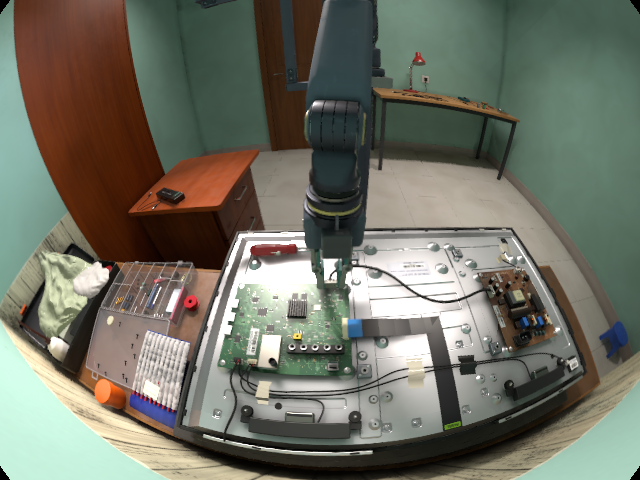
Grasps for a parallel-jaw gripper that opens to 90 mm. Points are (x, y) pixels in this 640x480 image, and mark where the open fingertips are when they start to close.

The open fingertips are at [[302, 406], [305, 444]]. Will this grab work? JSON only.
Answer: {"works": true}

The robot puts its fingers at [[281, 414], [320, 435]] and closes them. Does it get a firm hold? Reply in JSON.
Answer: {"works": false, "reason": "finger_hits_object"}

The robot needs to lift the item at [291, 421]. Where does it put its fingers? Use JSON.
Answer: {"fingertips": [[299, 446], [301, 404]]}

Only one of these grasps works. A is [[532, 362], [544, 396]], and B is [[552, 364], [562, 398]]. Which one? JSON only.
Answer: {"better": "A", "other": "off_balance"}

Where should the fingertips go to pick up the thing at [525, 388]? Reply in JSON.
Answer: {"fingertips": [[532, 365], [540, 396]]}

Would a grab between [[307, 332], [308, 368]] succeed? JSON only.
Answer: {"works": true}

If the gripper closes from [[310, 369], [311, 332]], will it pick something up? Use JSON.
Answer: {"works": true}

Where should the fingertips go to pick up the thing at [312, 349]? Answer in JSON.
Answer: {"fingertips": [[317, 334], [318, 366]]}

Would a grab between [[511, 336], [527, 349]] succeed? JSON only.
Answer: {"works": true}

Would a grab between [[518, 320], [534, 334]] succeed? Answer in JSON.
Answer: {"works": false, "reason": "misses"}

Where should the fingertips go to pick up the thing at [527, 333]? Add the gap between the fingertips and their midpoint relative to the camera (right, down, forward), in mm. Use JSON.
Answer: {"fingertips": [[517, 329], [524, 350]], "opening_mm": 41, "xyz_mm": [324, 161, 258]}

